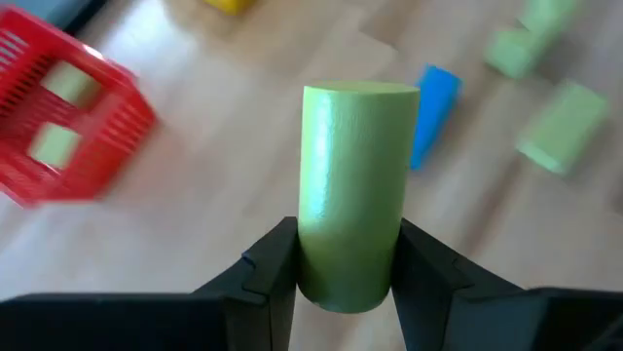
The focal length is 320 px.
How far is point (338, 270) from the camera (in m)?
0.084
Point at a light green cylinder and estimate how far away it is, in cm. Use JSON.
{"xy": [360, 113], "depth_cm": 7.2}
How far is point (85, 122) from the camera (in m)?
0.280
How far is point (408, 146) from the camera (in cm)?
8.0
